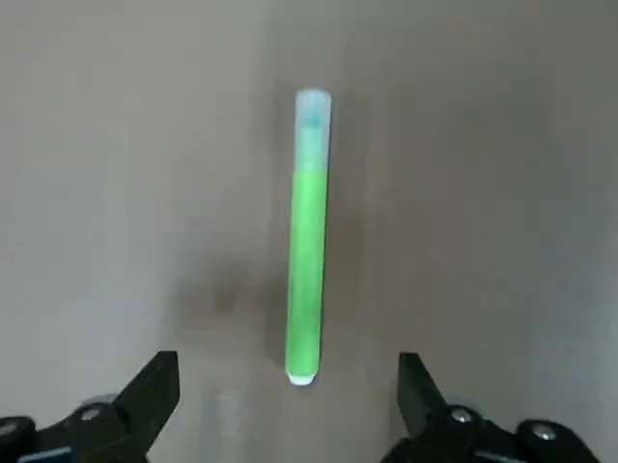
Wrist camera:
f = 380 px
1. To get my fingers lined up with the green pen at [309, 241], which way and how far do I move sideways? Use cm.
0.7 cm right
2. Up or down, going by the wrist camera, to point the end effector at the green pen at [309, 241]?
Up
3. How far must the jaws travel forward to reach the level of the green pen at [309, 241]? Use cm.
2.0 cm
